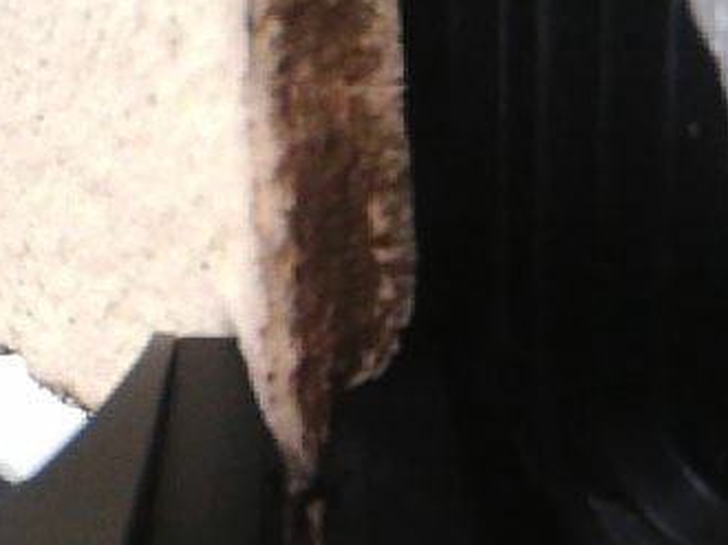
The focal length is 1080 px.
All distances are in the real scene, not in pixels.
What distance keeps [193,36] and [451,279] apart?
0.05 meters

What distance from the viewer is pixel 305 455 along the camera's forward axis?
0.10m

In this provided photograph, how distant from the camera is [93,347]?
5.58 inches

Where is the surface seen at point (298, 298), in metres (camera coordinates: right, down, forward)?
(-0.006, 0.002, 0.097)

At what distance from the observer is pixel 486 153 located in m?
0.12

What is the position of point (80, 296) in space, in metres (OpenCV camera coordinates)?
(-0.037, 0.003, 0.141)

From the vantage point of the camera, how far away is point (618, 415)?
12.2cm

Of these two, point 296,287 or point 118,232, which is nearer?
point 296,287

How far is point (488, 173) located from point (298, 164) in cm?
3.6

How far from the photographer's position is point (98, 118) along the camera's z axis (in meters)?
0.12

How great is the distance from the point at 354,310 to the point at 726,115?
0.04 metres

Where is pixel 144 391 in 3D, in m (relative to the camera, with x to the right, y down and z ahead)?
(-0.019, 0.010, 0.096)

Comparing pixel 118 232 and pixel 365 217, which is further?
pixel 118 232

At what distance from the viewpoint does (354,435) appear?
0.10 metres

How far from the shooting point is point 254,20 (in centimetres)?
9.2

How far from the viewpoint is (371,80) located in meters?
0.10

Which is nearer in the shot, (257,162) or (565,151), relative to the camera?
(257,162)

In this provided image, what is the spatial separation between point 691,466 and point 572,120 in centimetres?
3.8

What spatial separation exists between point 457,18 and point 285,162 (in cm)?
3.8

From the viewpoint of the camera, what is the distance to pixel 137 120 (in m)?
0.12

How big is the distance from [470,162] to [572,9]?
0.073 feet
